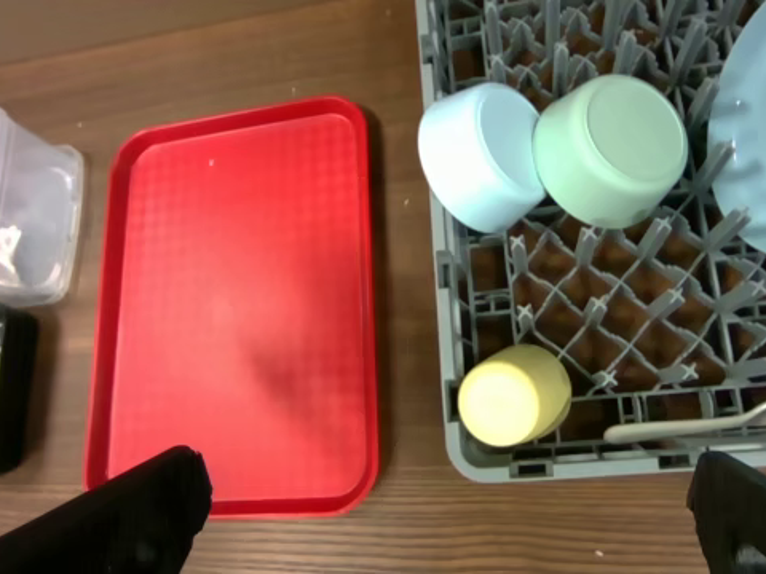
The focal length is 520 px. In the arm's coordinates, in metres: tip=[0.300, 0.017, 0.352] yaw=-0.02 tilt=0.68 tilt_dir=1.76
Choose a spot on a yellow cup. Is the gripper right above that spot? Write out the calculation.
Yellow cup: at (517, 389)
Where the gripper would land: (509, 428)
Error right in the picture ≈ 0.006 m
Error up in the picture ≈ 0.025 m
Picture right, in the arm's axes = (cos(yaw), sin(yaw)) = (cos(-0.02), sin(-0.02)) = (1.000, -0.020)
Picture up, in the arm's axes = (-sin(yaw), cos(yaw)) = (0.020, 1.000)
Move = error right * picture right + error up * picture up = 0.006 * (1.000, -0.020) + 0.025 * (0.020, 1.000) = (0.007, 0.025) m
New position = tip + move = (0.300, 0.017) + (0.007, 0.025) = (0.307, 0.042) m
Distance to move = sqrt(0.007^2 + 0.025^2) = 0.026 m
Lined up (within 0.02 m)? 0.026 >= 0.02, so no
